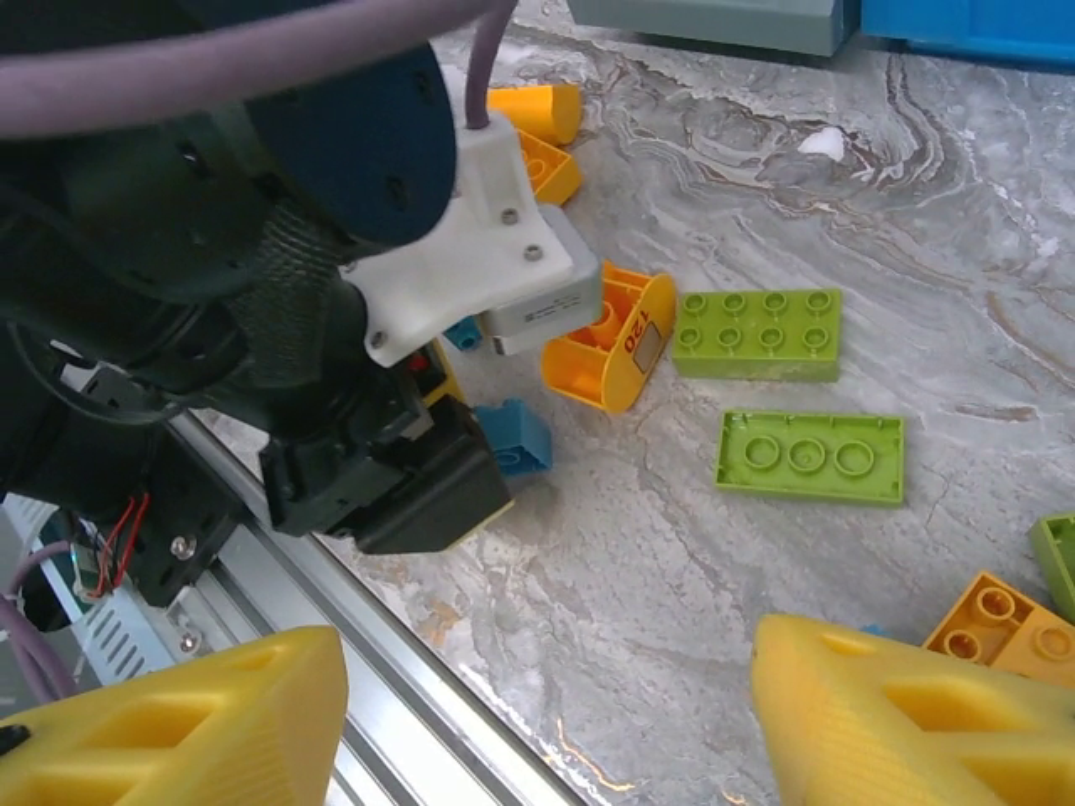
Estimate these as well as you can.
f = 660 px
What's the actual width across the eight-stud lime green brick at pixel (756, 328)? Approximately 0.036 meters.
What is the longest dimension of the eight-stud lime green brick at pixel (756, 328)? Approximately 0.063 meters.
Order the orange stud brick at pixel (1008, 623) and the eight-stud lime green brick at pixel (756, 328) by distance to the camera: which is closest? The orange stud brick.
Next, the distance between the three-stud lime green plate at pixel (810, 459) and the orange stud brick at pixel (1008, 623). Approximately 0.077 meters.
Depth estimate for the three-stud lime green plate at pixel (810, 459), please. Approximately 0.241 meters.
